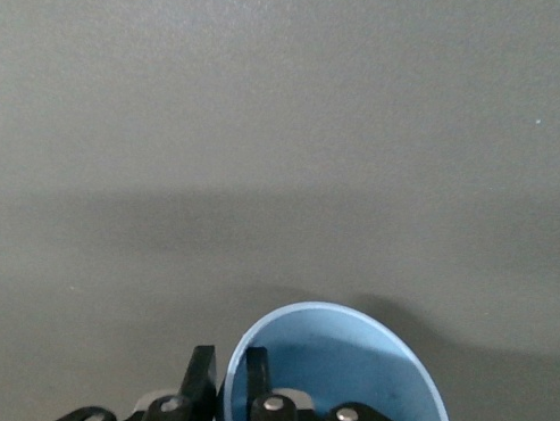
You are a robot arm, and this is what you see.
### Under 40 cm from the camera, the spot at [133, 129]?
yes

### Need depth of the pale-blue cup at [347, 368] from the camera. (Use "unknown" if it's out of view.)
18.3 cm

